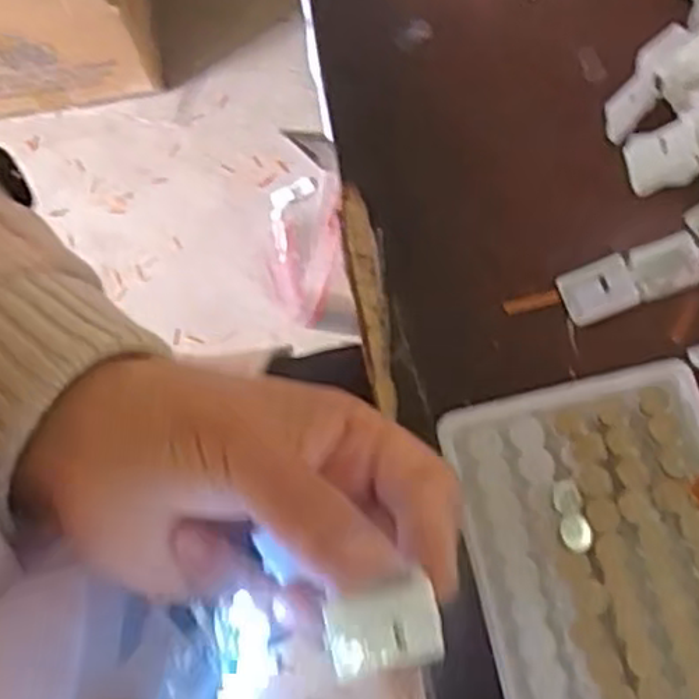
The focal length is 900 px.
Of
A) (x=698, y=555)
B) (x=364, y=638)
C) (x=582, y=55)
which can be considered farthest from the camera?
(x=582, y=55)

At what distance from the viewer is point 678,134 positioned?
0.35 meters

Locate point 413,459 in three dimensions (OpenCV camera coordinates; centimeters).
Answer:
(1.9, 3.2, 26.2)

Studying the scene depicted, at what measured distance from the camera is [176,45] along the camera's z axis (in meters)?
1.27

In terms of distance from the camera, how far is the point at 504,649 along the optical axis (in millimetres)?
302

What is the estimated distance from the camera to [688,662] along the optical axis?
29.1 cm

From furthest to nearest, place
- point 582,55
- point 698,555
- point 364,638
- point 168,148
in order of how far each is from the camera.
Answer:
1. point 168,148
2. point 582,55
3. point 698,555
4. point 364,638

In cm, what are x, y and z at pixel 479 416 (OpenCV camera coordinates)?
(4.8, 2.4, 32.4)

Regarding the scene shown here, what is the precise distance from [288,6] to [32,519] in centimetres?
114.7

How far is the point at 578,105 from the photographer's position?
38.4cm

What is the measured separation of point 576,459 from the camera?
31.4 centimetres

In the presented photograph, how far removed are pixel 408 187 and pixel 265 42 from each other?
0.99 meters

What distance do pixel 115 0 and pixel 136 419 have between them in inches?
37.34

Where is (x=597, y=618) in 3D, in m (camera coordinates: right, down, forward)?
(0.083, 0.090, 0.295)

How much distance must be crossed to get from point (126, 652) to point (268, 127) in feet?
3.23

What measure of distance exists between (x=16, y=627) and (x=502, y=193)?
0.25 meters

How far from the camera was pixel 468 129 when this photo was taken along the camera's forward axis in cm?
38.9

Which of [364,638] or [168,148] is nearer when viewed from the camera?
[364,638]

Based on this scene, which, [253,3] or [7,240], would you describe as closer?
[7,240]

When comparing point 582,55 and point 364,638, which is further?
point 582,55

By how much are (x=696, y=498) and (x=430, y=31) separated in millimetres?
232

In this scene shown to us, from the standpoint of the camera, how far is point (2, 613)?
0.832 ft

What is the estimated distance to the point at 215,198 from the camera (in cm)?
121.2
